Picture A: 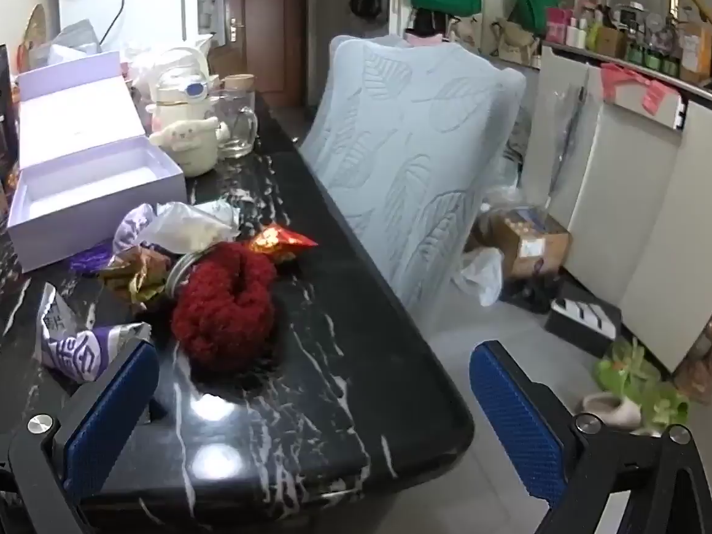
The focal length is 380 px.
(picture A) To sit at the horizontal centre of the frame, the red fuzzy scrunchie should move right.
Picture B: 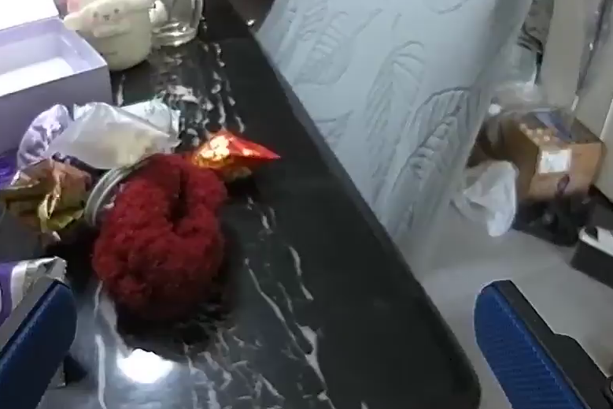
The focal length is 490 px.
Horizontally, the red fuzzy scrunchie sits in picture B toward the left.
